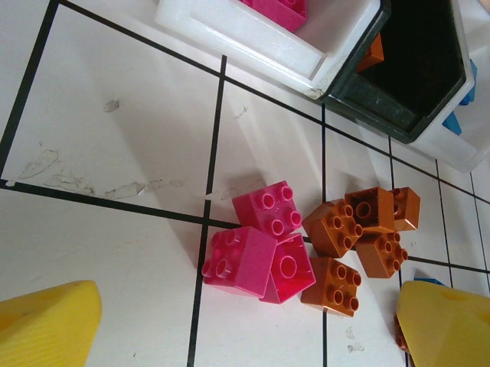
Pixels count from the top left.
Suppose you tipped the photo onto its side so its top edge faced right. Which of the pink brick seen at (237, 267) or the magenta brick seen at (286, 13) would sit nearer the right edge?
the magenta brick
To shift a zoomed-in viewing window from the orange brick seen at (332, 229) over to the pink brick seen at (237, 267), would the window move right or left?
left
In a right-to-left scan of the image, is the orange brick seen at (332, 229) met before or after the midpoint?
before
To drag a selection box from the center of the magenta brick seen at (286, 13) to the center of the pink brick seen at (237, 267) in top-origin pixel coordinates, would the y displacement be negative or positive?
positive
